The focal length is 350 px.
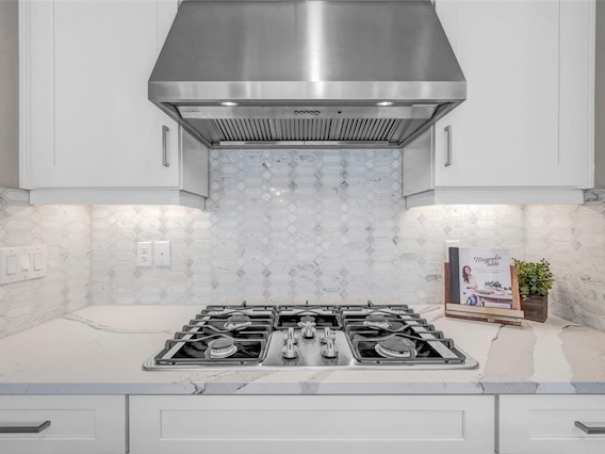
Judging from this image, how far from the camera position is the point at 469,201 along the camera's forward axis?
51.8 inches

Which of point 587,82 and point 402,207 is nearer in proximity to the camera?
point 587,82

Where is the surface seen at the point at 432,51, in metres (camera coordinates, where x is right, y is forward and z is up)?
(0.42, 1.12, 0.56)

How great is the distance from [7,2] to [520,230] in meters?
2.25

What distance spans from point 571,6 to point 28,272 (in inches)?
87.3

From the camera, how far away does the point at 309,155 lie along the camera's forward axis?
166 cm

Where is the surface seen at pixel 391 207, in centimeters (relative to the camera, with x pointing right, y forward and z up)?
(42, 166, 9)

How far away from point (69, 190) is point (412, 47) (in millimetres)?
1322

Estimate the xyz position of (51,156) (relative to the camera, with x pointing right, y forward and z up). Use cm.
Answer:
(-91, 127, 26)

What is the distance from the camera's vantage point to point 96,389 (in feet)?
2.93

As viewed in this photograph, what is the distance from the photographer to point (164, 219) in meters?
1.65

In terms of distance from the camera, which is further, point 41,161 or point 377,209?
point 377,209

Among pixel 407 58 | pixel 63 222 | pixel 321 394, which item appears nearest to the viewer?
pixel 321 394

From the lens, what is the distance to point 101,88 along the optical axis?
126cm

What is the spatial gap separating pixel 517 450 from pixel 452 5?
1.42 metres

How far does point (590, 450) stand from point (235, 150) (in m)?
1.61

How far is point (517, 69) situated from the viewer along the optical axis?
126 centimetres

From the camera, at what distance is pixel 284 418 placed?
913mm

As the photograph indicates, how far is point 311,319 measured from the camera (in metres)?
1.40

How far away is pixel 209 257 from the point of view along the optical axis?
5.46 feet

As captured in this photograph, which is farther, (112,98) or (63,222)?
(63,222)

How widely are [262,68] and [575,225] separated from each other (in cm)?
135

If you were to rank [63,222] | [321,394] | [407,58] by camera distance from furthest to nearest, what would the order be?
[63,222] → [407,58] → [321,394]
